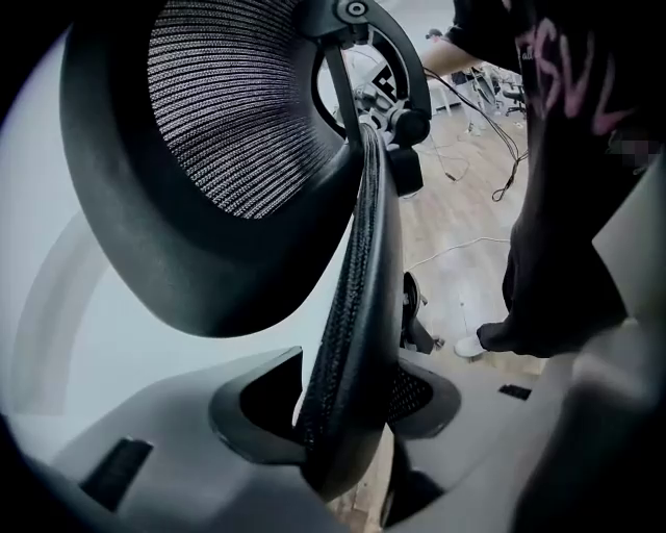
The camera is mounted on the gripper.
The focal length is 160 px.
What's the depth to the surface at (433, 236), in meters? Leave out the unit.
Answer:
1.151
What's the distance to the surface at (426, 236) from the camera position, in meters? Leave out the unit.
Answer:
1.195
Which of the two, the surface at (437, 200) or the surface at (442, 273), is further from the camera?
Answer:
surface at (437, 200)
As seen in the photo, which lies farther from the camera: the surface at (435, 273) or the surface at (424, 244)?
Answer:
surface at (424, 244)
